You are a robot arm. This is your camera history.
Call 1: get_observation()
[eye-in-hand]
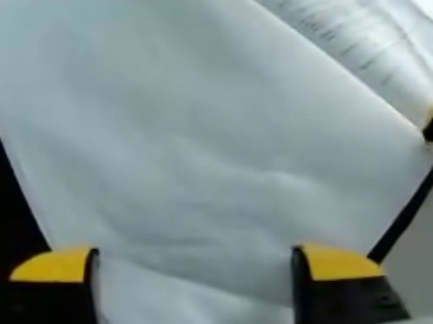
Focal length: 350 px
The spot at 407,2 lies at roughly 0.282 metres from the camera.
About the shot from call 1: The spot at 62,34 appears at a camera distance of 0.196 metres.
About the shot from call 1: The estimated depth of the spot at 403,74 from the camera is 0.211 metres.
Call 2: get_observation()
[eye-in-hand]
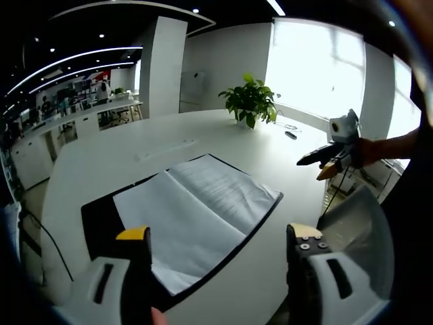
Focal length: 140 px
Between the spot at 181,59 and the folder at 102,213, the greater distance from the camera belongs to the spot at 181,59.
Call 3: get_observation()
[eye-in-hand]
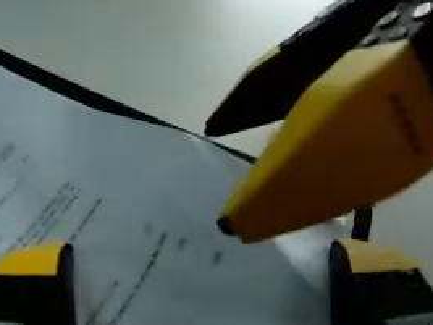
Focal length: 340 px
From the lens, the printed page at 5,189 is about 0.138 metres away.
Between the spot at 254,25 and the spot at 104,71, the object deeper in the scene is the spot at 254,25.
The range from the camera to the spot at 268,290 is 0.120 metres.
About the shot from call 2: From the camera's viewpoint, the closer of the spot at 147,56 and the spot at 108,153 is the spot at 108,153.
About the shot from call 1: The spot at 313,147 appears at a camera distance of 0.169 metres.
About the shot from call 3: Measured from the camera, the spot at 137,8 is 0.266 metres away.
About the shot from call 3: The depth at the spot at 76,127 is 0.169 metres.
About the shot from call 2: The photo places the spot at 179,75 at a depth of 2.562 metres.
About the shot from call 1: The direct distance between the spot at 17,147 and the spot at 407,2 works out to 0.344 metres.
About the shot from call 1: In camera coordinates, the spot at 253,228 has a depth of 0.145 metres.
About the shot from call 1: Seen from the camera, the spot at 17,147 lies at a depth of 0.149 metres.
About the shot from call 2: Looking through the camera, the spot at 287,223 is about 0.296 metres away.
